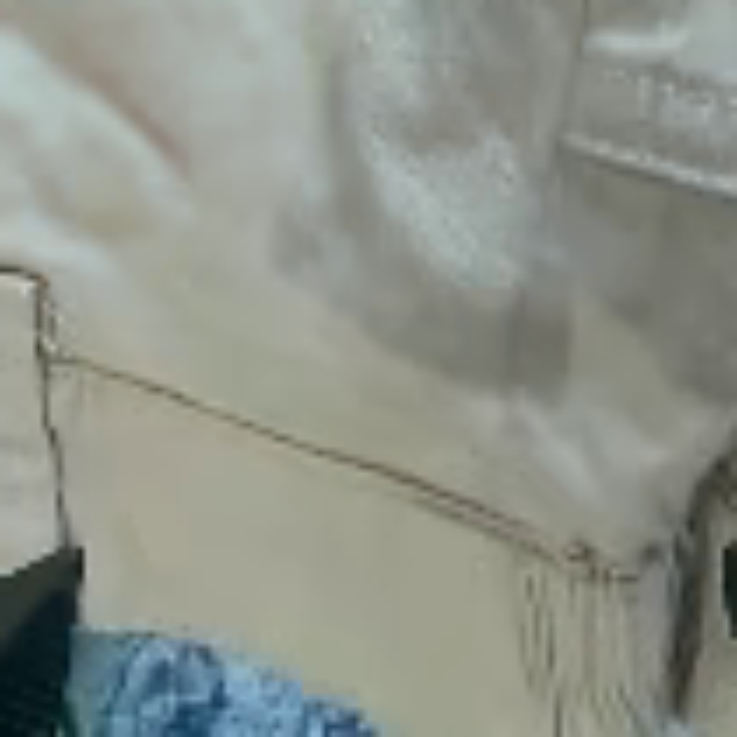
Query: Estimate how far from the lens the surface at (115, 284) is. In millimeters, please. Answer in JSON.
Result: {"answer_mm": 228}
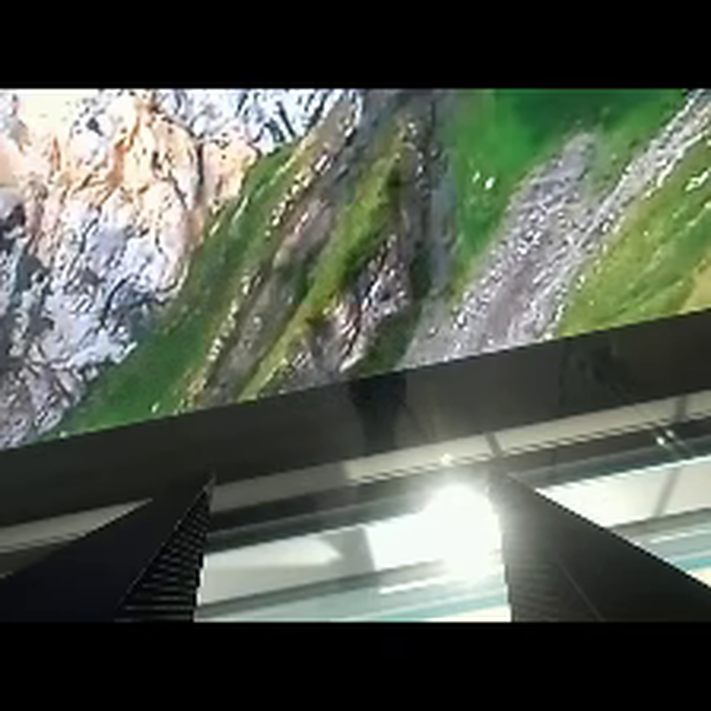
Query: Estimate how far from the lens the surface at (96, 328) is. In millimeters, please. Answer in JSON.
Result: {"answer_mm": 336}
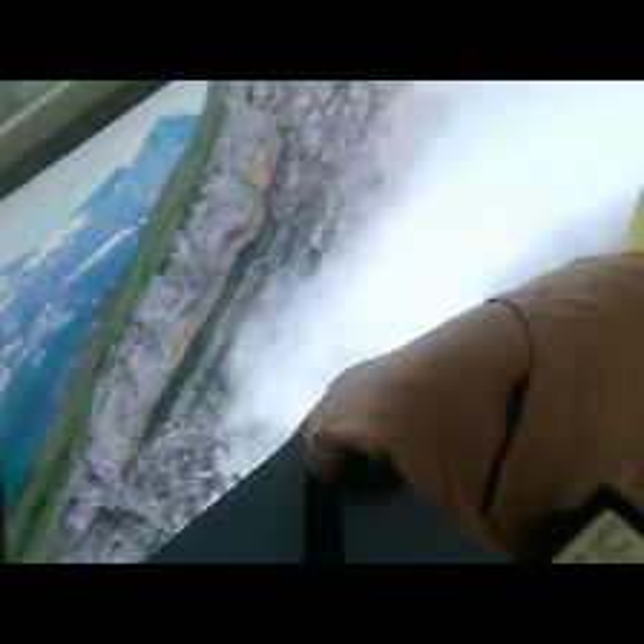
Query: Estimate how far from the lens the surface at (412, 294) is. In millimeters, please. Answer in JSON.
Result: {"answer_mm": 616}
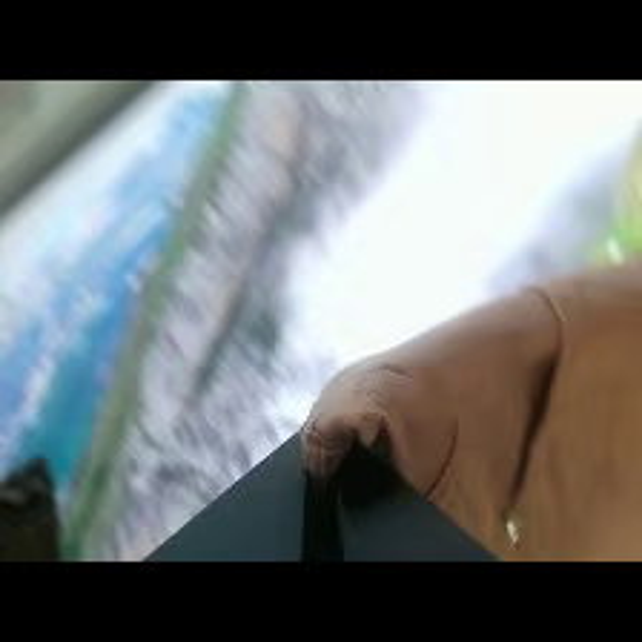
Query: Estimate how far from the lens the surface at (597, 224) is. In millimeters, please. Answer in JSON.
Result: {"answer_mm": 513}
